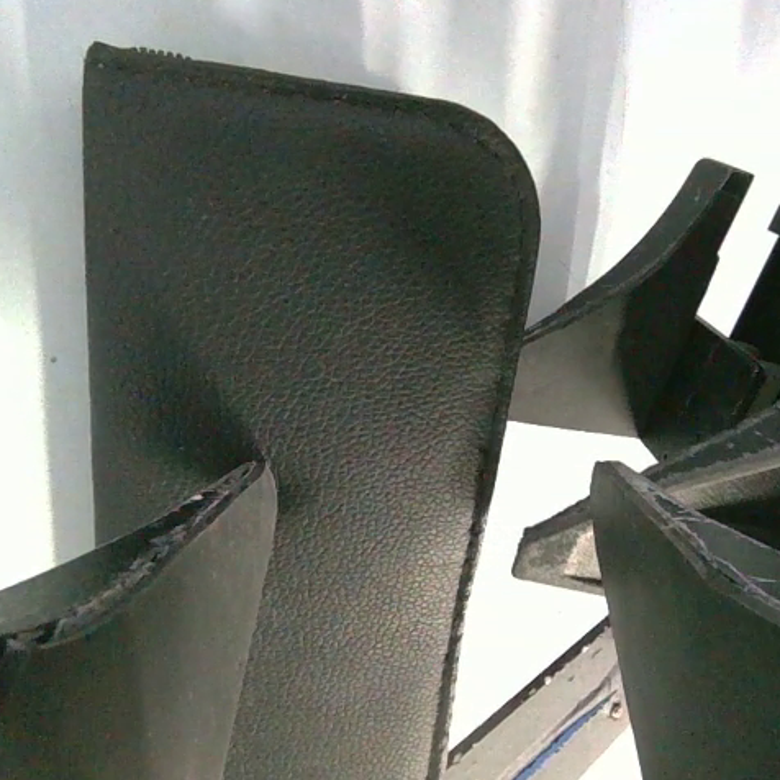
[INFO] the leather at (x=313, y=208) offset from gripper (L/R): left by 2 centimeters
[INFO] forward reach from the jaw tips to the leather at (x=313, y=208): 3 centimeters
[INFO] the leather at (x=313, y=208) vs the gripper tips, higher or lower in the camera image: higher
